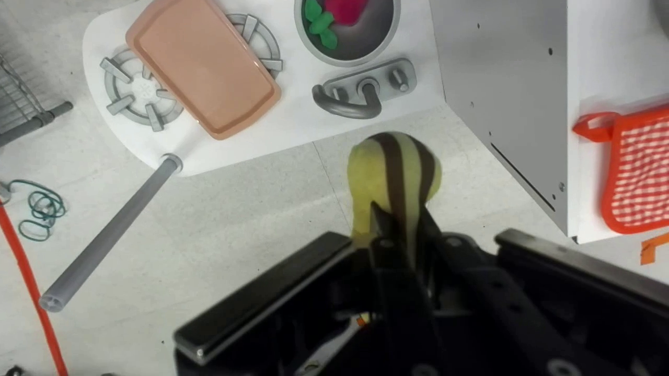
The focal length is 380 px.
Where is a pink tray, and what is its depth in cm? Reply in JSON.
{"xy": [206, 70], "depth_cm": 62.2}
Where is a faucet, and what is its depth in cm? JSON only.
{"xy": [370, 94], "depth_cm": 59.8}
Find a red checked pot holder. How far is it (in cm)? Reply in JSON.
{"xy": [645, 173], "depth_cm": 29.0}
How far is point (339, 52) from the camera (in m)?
0.632
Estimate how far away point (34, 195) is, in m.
1.339
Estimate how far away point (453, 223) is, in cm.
131.5
